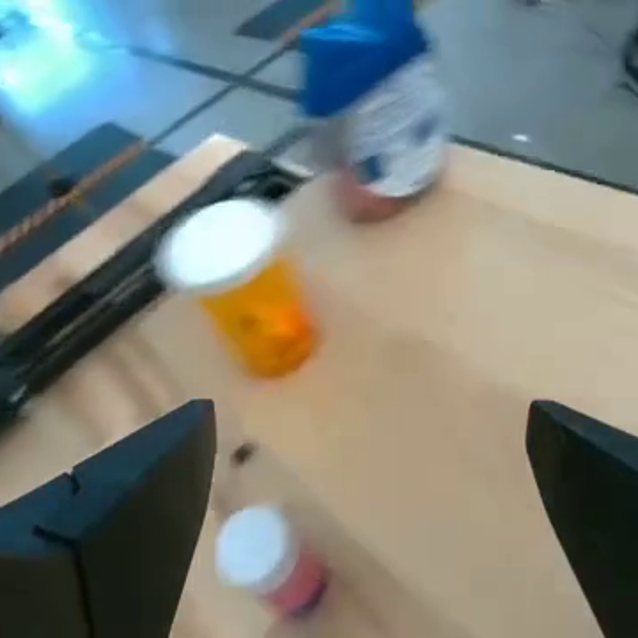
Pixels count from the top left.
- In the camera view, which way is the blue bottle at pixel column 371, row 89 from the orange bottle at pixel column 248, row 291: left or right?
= right
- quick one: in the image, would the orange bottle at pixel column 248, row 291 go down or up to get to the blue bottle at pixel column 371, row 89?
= up
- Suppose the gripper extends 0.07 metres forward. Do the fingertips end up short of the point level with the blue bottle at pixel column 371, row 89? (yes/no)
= Yes
